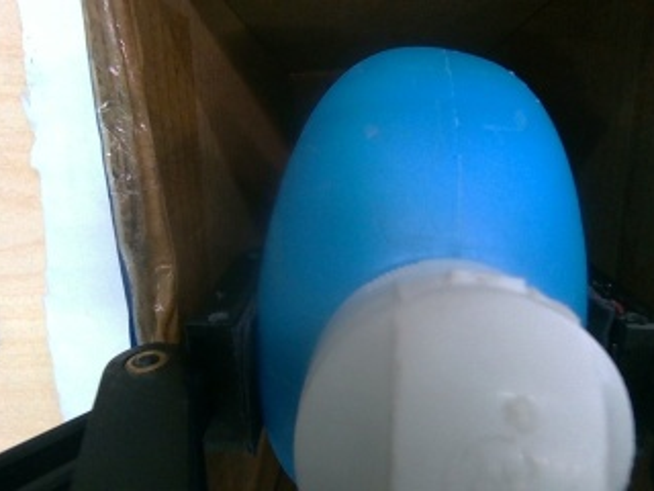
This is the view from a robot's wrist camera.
Q1. Can you measure the blue bottle at (424, 228) to the point at (321, 43)?
A1. 12.8 centimeters

Q2. Estimate the distance between the camera and the blue bottle at (424, 228).
A2. 5.9 centimeters

Q3. Please tell me whether the point at (31, 381) or the point at (242, 295) is farther from the camera.
A3. the point at (31, 381)

Q4. Quick sanity check: the point at (158, 95) more than 10 centimeters out from the camera?
A4. no

Q5. I'd like the distance from the camera to the point at (78, 119).
A5. 24.0 centimeters

Q6. the depth at the point at (321, 43)?
A6. 16.3 centimeters

